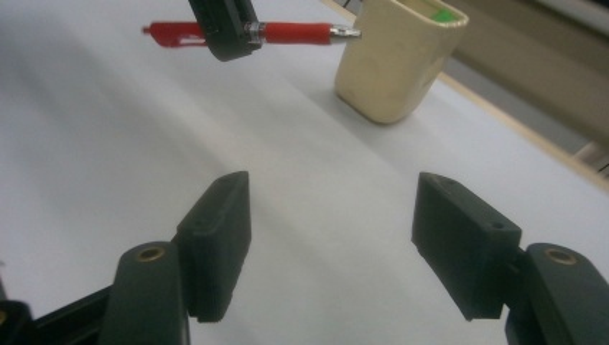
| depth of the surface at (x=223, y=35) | 0.181 meters |
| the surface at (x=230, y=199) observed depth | 0.082 meters |
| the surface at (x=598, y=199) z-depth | 0.360 meters |
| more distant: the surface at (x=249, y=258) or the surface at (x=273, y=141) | The surface at (x=273, y=141) |
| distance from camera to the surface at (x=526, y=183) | 0.339 meters |
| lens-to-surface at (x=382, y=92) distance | 0.304 meters |
